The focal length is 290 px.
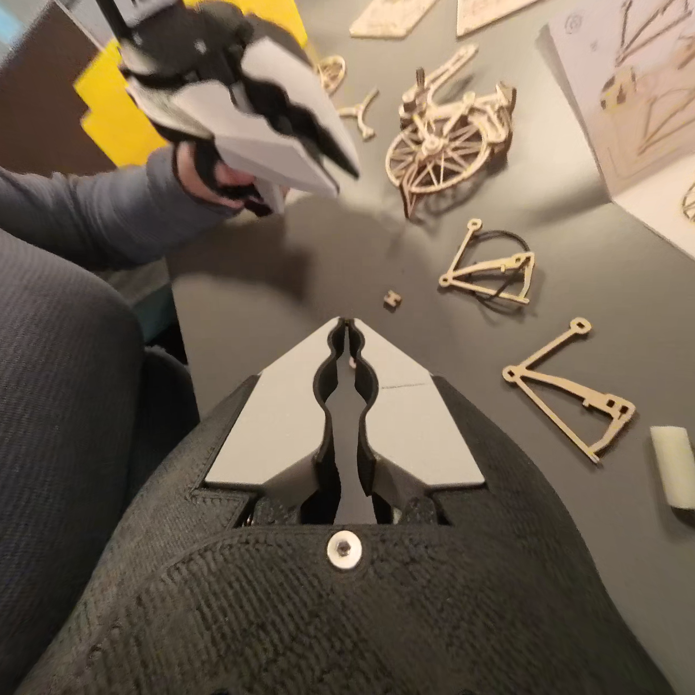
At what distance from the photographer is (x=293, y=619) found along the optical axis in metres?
0.043

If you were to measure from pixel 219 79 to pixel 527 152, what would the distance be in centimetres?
18.9

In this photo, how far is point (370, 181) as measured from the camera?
9.26 inches

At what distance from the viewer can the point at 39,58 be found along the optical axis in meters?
1.732

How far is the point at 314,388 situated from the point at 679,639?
0.148 m

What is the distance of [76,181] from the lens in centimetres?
31.2

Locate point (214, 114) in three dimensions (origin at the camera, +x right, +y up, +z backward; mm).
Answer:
(-66, 116, -145)

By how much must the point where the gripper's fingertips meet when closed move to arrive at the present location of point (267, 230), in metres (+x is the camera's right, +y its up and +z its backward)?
(-0.075, 0.097, -0.122)

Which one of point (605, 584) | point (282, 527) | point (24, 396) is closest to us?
point (282, 527)

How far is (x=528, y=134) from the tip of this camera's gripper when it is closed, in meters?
0.171

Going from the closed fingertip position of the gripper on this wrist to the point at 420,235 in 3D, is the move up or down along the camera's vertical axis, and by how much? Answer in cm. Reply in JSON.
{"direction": "up", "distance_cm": 6.2}

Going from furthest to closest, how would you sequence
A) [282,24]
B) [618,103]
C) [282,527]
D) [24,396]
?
[282,24] > [24,396] > [618,103] > [282,527]

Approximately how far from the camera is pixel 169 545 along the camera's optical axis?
5.4 cm

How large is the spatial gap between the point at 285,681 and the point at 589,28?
0.776 feet

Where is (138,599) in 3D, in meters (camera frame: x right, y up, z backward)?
(-0.032, -0.039, -0.045)

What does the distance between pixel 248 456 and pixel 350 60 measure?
16.16 inches

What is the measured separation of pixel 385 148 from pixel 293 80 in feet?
0.369

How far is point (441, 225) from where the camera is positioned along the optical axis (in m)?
0.192

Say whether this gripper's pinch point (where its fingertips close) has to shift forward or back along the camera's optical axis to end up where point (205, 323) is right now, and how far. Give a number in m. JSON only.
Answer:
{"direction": "forward", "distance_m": 0.116}

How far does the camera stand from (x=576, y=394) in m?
0.131

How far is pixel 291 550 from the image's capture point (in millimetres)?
50

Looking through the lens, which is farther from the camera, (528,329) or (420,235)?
(420,235)

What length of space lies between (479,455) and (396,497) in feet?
0.074

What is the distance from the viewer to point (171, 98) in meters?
0.151

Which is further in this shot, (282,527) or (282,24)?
(282,24)

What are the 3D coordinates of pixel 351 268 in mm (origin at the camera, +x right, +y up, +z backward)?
(3, 58, -214)

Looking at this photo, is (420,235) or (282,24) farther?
(282,24)
